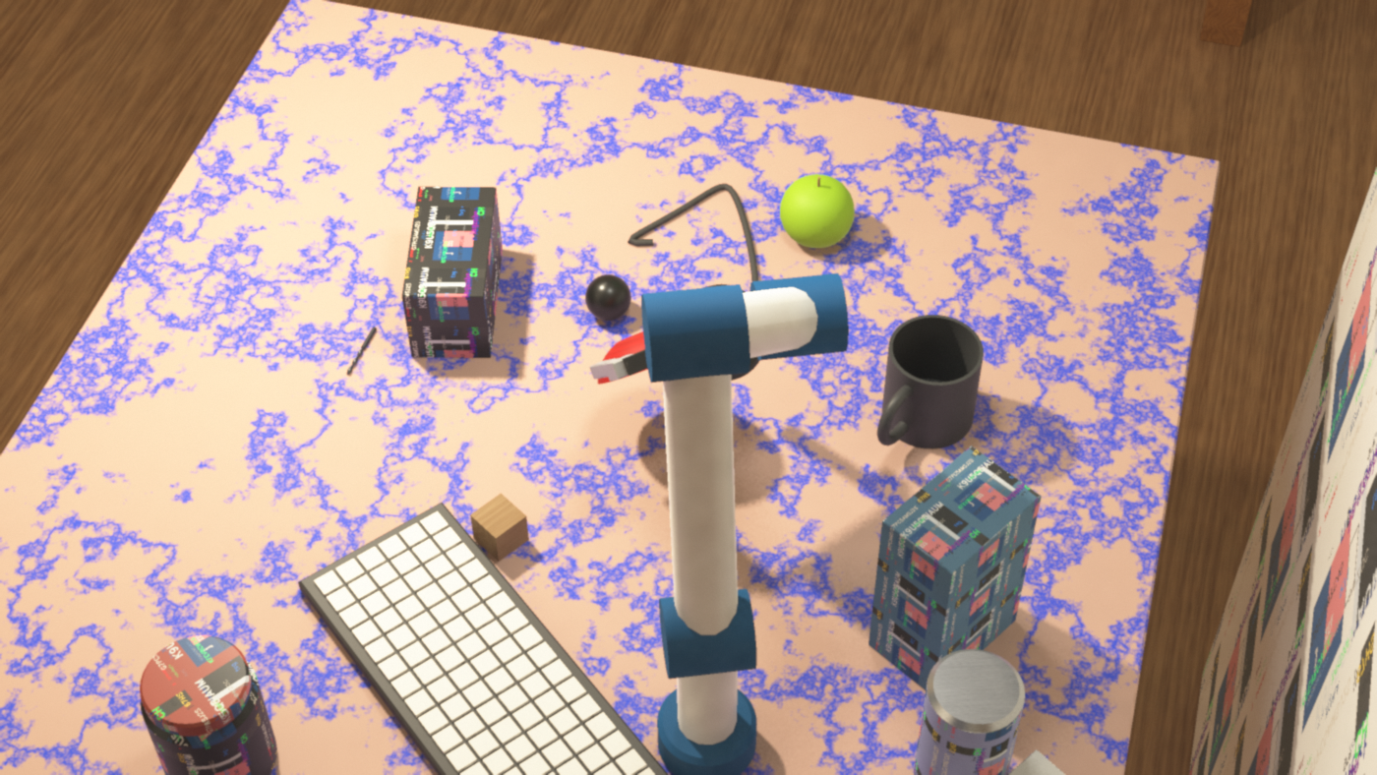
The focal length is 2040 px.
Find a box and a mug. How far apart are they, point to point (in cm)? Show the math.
Box: at (452, 272), depth ~ 168.9 cm
Mug: at (928, 402), depth ~ 161.9 cm
Gap in the image plane ~ 40.1 cm
Depth gap = 168.9 - 161.9 = 7.0 cm
Total distance = sqrt(gap in the image plane**2 + depth gap**2) = sqrt(40.1**2 + 7.0**2) = 40.7 cm
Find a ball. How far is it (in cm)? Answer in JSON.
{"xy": [608, 297], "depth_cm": 172.8}
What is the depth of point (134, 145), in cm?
312.5
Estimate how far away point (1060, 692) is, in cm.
151.1
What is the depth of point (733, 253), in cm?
181.0
